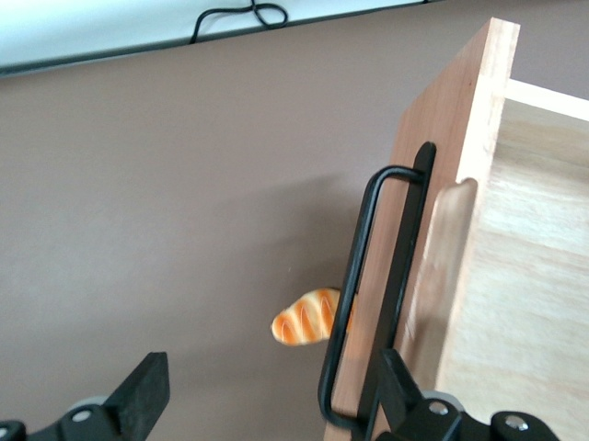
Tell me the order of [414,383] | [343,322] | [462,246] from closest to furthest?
[414,383]
[462,246]
[343,322]

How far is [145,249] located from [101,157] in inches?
5.37

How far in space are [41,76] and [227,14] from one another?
0.262 m

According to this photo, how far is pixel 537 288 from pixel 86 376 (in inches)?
20.20

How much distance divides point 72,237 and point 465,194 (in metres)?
0.472

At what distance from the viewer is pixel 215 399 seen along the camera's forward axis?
1.513 ft

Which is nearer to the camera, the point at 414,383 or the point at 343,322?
the point at 414,383

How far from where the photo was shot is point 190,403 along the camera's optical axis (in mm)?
459

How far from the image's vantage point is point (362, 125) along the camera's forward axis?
49.3 cm

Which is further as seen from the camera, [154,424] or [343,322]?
[343,322]

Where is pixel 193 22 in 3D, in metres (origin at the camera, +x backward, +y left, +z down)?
(-0.476, 0.139, -0.273)

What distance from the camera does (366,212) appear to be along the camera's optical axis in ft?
0.741

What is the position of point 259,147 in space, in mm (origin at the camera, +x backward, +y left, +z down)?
(-484, 52, -106)

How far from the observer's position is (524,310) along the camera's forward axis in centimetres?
28.5

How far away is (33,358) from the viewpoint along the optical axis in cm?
45.1

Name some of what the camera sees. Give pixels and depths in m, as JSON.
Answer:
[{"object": "handle", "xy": [353, 264], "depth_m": 0.224}, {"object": "small orange-striped bread roll", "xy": [308, 317], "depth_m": 0.445}]

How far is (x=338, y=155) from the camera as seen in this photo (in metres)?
0.489

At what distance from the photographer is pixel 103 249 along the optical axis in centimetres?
46.4
